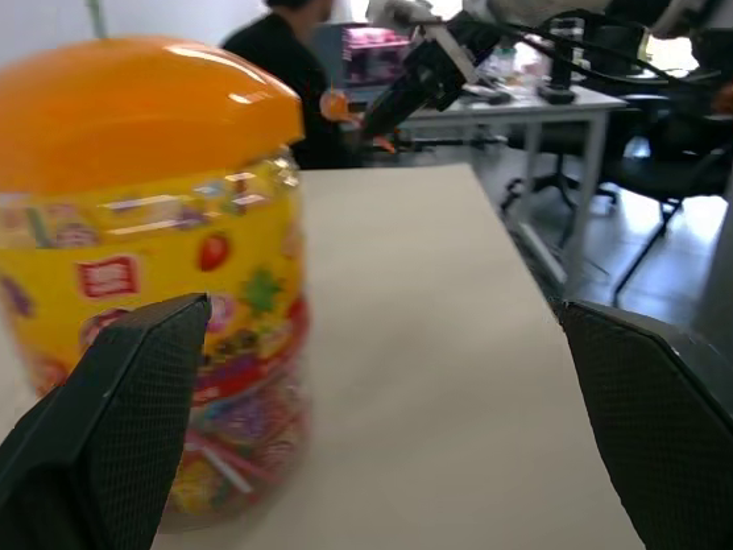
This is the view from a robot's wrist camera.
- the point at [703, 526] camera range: 63 millimetres
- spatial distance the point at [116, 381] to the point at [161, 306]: 28 millimetres
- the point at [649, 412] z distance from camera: 73 millimetres
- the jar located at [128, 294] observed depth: 156 millimetres
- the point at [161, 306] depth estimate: 91 millimetres
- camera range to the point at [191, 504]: 213 millimetres
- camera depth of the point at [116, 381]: 64 millimetres
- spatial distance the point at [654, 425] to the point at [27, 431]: 81 millimetres
